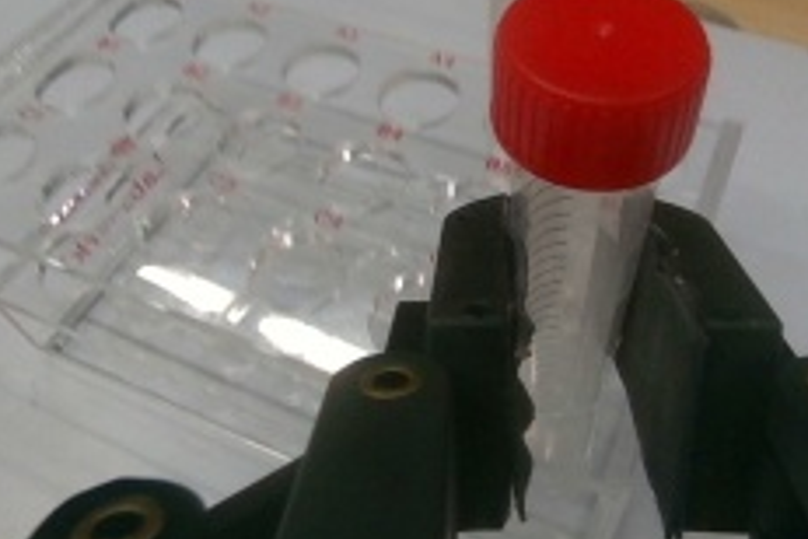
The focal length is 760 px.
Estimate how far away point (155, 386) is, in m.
0.195
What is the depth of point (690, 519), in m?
0.081
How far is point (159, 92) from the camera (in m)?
0.164
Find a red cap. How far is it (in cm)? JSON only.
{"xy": [603, 61], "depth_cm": 5.7}
